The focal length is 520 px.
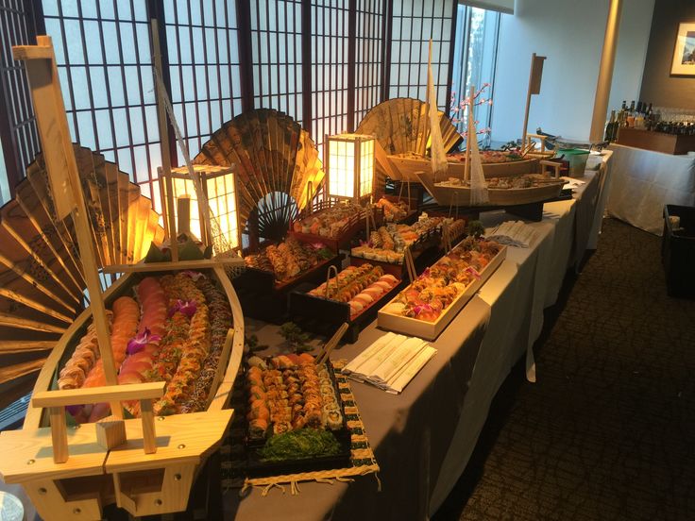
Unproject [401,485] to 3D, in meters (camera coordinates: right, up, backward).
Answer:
(0.18, -0.76, -1.77)

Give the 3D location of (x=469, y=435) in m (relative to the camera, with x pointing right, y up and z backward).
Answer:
(0.60, -0.87, -2.57)

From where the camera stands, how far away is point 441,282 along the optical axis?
2520mm

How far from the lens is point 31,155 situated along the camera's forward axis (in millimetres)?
2379

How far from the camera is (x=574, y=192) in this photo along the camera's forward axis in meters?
4.64

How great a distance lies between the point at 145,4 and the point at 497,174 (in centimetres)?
275

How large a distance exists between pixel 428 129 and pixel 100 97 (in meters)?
2.66

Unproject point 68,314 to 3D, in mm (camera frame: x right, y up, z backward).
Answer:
(-1044, -203, -1947)

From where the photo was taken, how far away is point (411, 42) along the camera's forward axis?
6297 mm

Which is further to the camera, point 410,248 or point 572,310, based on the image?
point 572,310

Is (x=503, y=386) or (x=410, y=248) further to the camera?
(x=503, y=386)

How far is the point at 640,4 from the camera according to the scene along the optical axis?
7.79m

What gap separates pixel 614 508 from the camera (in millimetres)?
2469

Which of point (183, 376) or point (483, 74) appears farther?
point (483, 74)

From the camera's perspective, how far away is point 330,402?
1606 mm

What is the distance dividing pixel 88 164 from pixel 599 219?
5719 millimetres

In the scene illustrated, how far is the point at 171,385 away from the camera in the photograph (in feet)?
4.62

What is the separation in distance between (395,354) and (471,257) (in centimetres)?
110

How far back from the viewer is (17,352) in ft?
5.76

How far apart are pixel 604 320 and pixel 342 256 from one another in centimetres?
273

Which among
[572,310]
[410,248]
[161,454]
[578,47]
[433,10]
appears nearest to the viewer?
[161,454]

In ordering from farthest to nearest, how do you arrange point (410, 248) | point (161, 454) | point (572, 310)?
1. point (572, 310)
2. point (410, 248)
3. point (161, 454)

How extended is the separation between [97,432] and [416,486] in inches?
50.2
